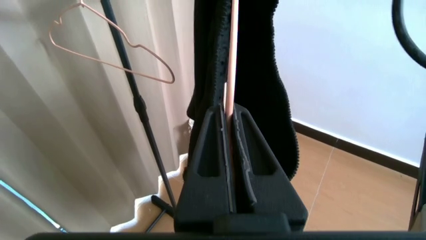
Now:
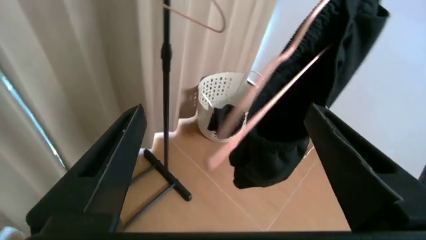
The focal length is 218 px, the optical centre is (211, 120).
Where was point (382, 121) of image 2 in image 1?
[379, 108]
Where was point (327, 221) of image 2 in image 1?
[356, 226]
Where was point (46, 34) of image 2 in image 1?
[23, 117]
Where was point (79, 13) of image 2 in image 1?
[51, 90]
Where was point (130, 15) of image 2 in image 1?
[101, 77]
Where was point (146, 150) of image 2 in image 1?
[153, 196]
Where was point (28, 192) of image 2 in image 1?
out of view
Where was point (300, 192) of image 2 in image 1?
[319, 201]
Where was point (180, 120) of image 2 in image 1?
[181, 156]
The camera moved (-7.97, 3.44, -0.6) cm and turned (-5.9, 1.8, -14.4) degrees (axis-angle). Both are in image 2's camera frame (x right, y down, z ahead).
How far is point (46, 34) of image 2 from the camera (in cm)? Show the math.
Match in image 1: (23, 117)
Lens distortion: small
Without the rotation = (23, 117) rotated by (5.9, -1.8, 14.4) degrees = (17, 44)
Shift in x = 17 - 46 = -29 px
Pixels from centre = 17 - 211 = -194 px
Depth = (focal length · move right - pixels from centre · move ahead) / shift = (218 · (-7.97) - (-194) · (-0.6)) / (-29) = (-1737.46 - 116.4) / (-29) = -1853.86 / (-29) = 63.9 cm
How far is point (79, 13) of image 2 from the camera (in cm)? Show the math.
Match in image 1: (51, 90)
Lens distortion: small
Without the rotation = (51, 90) rotated by (5.9, -1.8, 14.4) degrees = (51, 24)
Shift in x = 51 - 79 = -28 px
Pixels from centre = 51 - 211 = -160 px
Depth = (focal length · move right - pixels from centre · move ahead) / shift = (218 · (-7.97) - (-160) · (-0.6)) / (-28) = (-1737.46 - 96) / (-28) = -1833.46 / (-28) = 65.5 cm
